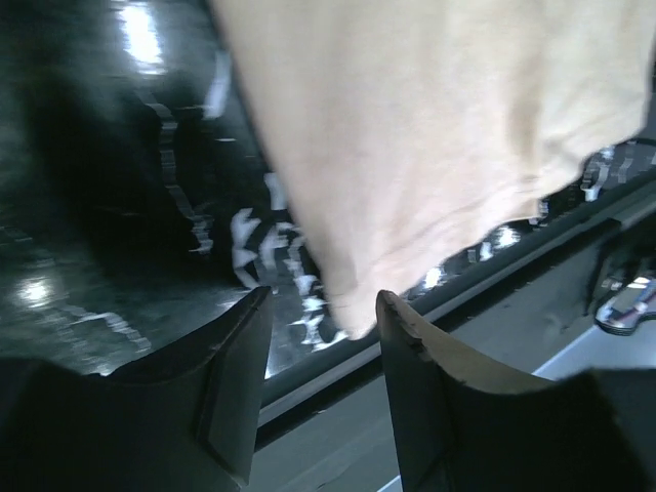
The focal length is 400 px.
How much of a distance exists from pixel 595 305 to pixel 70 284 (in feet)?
1.298

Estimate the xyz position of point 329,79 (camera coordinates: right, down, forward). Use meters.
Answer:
(0.000, -0.056, 0.132)

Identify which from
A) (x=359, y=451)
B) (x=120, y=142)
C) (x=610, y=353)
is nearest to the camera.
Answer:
(x=120, y=142)

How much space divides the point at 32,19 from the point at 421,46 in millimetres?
116

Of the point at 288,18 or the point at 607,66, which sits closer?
the point at 288,18

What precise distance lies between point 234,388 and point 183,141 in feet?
0.236

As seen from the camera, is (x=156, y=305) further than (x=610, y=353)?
No

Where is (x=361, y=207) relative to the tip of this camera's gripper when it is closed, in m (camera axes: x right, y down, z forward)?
(0.015, -0.036, 0.010)

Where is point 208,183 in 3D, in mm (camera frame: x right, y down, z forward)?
(-39, -21, 127)

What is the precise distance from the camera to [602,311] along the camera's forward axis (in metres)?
0.362

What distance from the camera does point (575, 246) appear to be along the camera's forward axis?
0.299 metres

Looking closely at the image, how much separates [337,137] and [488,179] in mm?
91

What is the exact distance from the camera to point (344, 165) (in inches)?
5.80

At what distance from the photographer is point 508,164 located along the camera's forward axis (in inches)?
7.75

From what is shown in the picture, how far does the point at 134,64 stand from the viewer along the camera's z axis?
4.04 inches

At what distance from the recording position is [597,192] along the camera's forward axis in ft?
0.909

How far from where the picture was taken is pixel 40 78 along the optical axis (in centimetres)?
9.4

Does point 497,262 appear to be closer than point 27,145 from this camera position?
No

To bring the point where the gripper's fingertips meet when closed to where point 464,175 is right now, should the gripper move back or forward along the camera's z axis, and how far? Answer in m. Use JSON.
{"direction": "forward", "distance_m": 0.035}

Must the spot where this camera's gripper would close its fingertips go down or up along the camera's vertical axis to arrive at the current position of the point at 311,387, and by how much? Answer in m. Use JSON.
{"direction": "down", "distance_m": 0.053}

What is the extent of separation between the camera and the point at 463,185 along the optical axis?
186 mm

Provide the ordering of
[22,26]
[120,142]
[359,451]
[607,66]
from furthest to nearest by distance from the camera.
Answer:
[359,451] > [607,66] > [120,142] > [22,26]

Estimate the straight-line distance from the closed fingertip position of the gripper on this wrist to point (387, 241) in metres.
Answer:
0.044

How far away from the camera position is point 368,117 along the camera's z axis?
0.144 metres

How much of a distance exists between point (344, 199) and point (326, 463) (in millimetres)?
168

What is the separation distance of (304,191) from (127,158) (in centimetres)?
5.8

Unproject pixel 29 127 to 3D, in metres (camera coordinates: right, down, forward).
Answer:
(-0.074, -0.030, 0.097)
